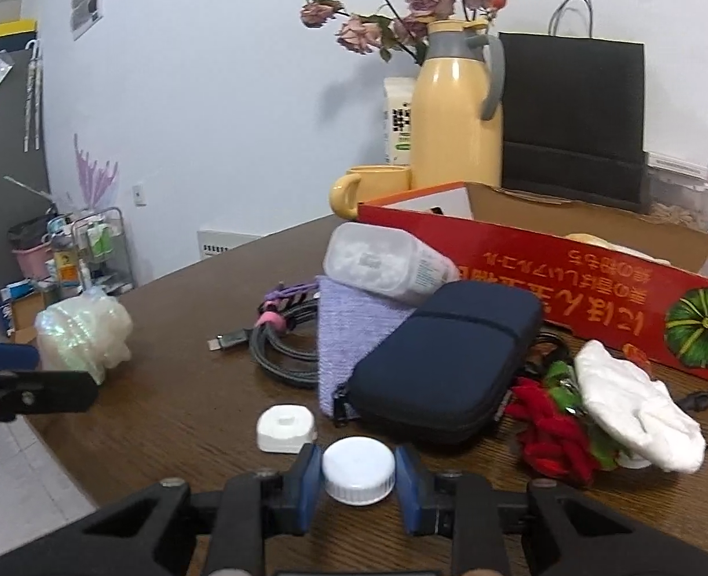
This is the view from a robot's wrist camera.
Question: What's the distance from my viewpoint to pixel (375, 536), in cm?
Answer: 14.3 cm or so.

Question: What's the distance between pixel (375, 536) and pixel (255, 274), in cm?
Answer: Around 32.9 cm.

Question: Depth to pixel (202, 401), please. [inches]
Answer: About 9.1 in.

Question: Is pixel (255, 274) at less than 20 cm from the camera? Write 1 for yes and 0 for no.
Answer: 0

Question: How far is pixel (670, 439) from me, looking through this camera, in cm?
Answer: 12.6 cm from the camera.

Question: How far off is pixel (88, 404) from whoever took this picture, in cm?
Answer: Somewhere near 16.7 cm.

